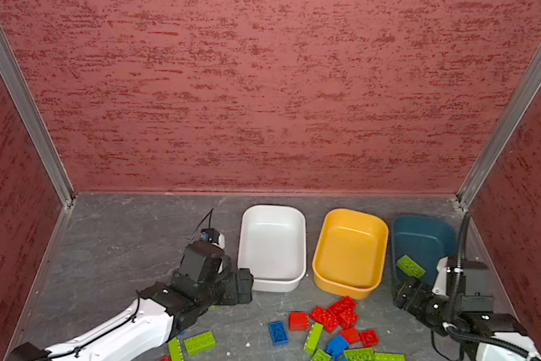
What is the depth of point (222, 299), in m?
0.80
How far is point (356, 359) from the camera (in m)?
0.91
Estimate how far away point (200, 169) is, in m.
1.20
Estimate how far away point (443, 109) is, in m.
1.05
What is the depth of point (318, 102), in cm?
102.1
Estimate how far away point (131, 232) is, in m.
1.15
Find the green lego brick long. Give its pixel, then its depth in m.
(195, 345), 0.923 m
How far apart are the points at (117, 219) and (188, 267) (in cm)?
57.7
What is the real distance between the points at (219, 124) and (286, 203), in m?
0.30
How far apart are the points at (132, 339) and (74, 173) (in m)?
0.83
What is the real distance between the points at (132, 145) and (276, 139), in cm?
39.1
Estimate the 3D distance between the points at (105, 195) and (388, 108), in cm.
82.7
